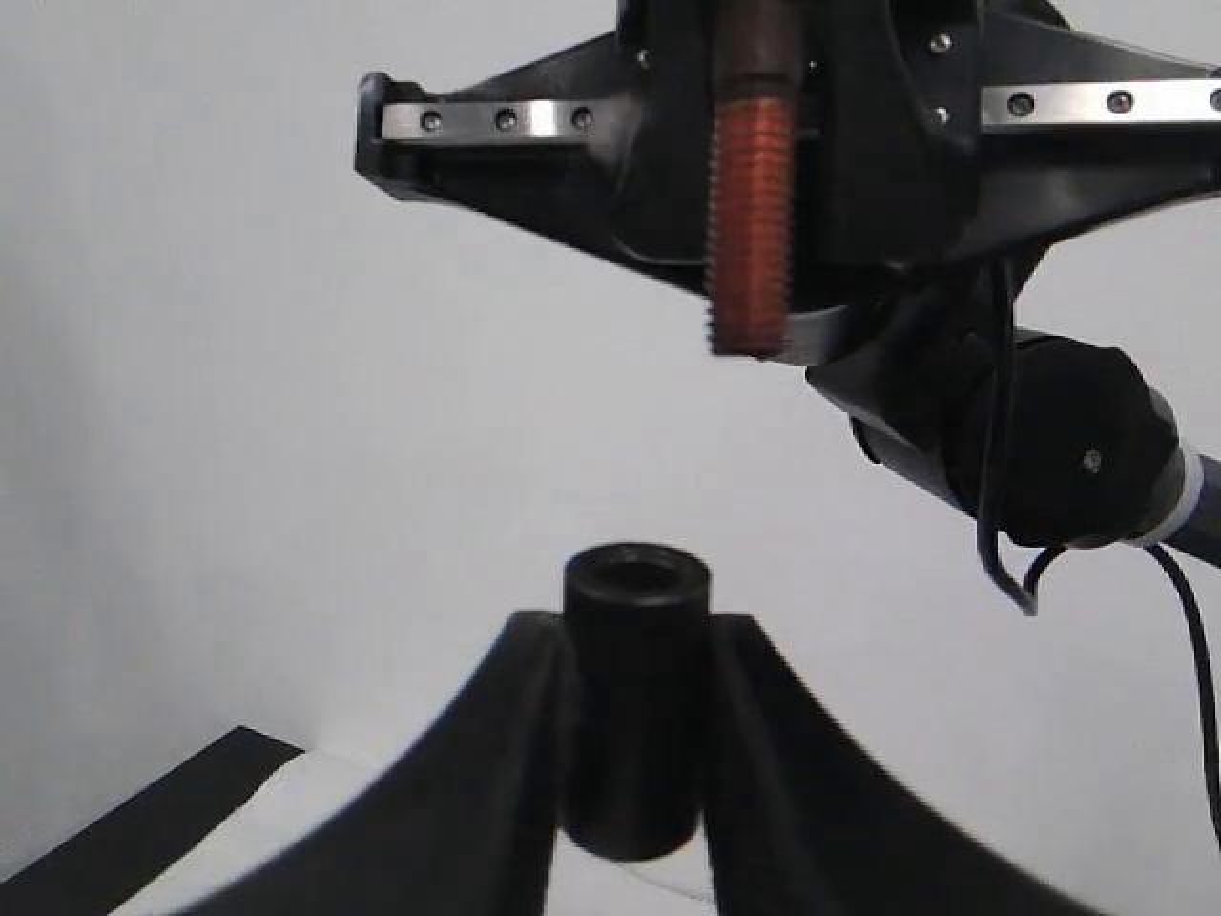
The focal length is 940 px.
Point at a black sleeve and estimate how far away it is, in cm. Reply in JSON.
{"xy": [640, 716], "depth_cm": 10.3}
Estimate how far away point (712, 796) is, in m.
0.103
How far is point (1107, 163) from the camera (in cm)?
16.0
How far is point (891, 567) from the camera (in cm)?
68.4
